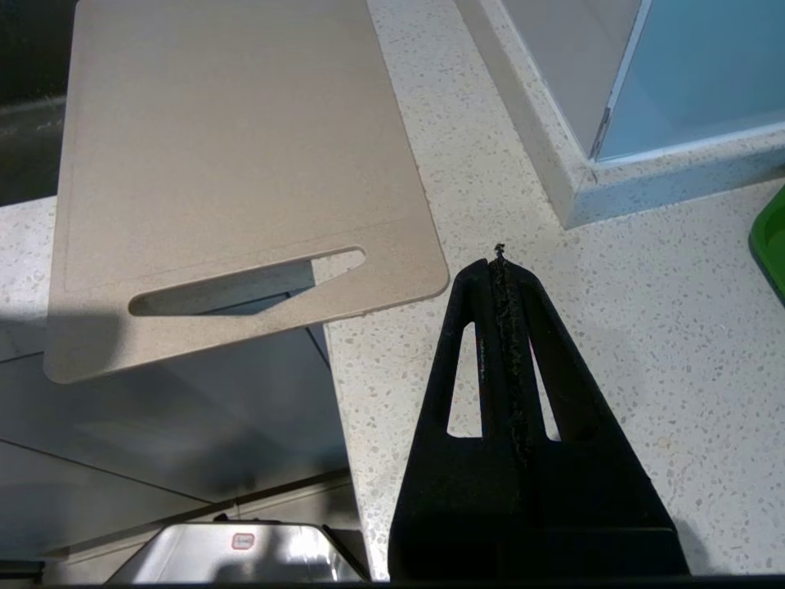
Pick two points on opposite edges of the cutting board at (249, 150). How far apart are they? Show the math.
Actual size: about 25.1 cm
Opposite edges: (57, 196), (400, 115)
Size in the image = sqrt((400 - 57)^2 + (196 - 115)^2) = 352 px
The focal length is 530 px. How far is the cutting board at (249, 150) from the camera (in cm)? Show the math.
Depth = focal length * actual size / size in the image = 530 * 25.1 / 352 = 37.8 cm
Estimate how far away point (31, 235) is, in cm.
36.5
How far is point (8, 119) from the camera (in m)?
0.70
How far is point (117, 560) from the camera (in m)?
1.04
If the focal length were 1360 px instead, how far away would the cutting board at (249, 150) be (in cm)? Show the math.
Depth = focal length * actual size / size in the image = 1360 * 25.1 / 352 = 97.0 cm
